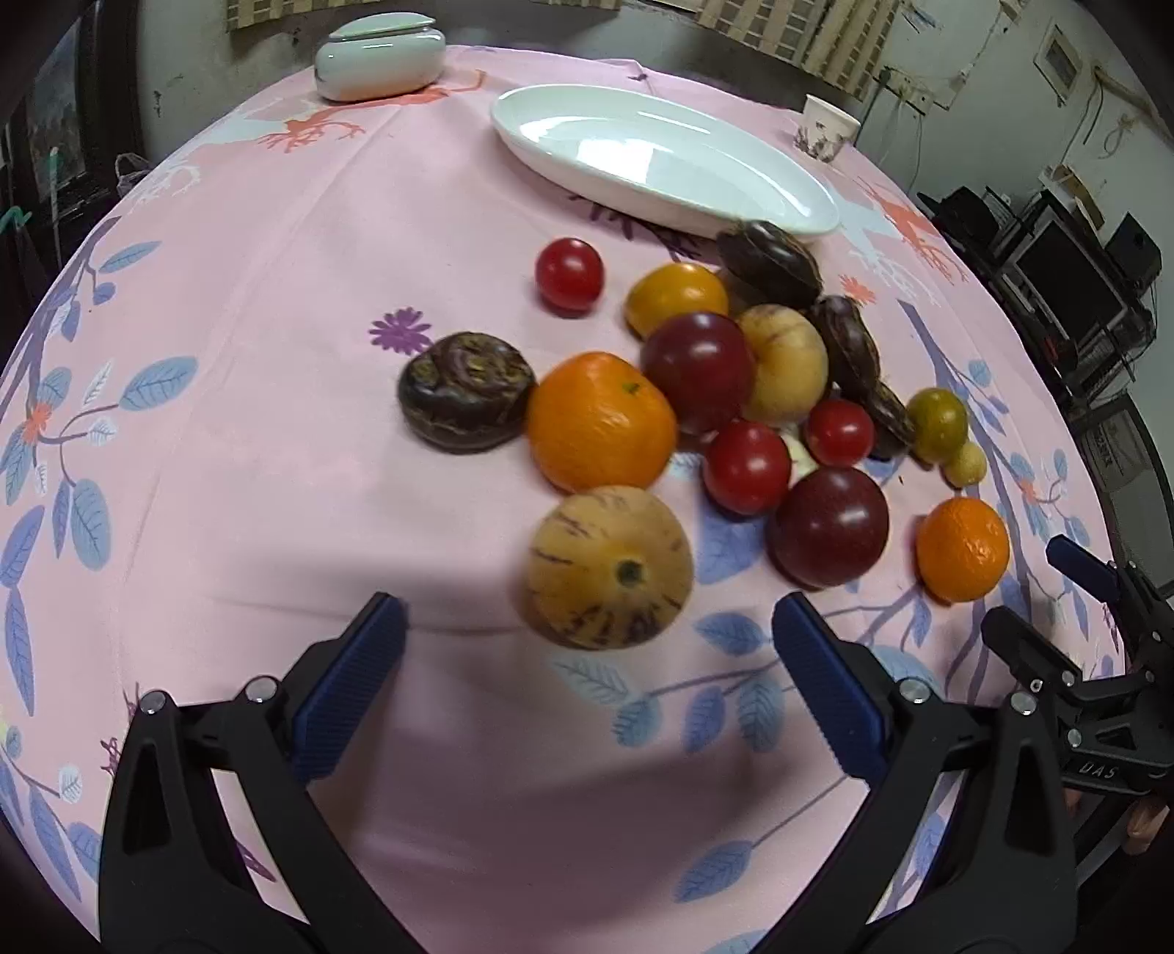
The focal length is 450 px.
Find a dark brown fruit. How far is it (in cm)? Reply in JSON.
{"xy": [462, 392], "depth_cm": 12.6}
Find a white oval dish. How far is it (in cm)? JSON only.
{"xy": [646, 157], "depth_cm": 27.6}
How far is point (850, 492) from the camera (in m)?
0.122
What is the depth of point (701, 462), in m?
0.158
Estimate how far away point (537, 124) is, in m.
0.264
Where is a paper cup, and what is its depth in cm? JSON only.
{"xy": [825, 127], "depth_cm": 35.8}
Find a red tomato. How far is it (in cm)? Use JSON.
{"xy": [748, 461], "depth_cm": 13.3}
